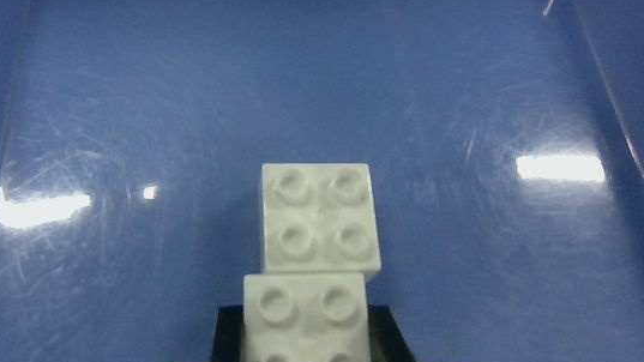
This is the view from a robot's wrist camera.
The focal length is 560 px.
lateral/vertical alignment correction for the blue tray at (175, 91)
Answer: 1.7 inches to the left / 2.8 inches up
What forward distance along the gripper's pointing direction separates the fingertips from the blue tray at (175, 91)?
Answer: about 1.8 inches
